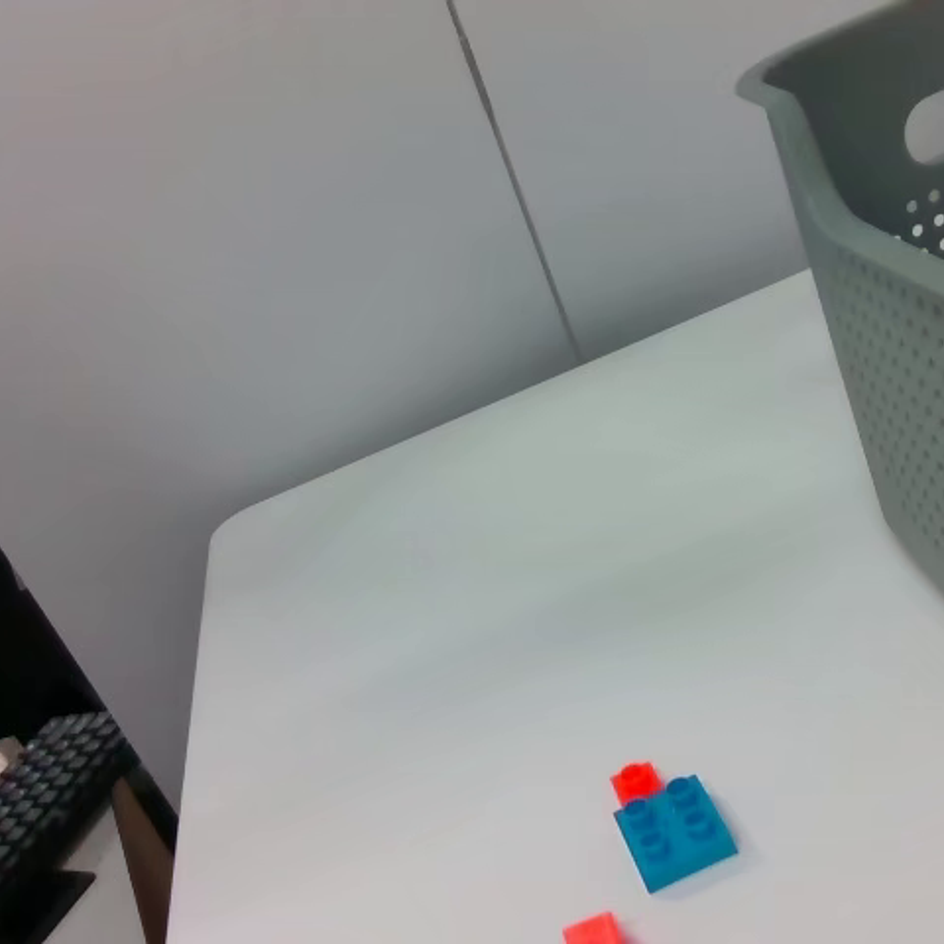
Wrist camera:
| the grey storage bin at pixel (x=919, y=335) ↔ the blue block at pixel (x=675, y=832) distance (centimetres) | 17.7 |
| depth to the grey storage bin (centimetres) | 35.9 |
| the blue block est. width (centimetres) | 3.0 |
| the blue block observed depth (centimetres) | 39.3 |
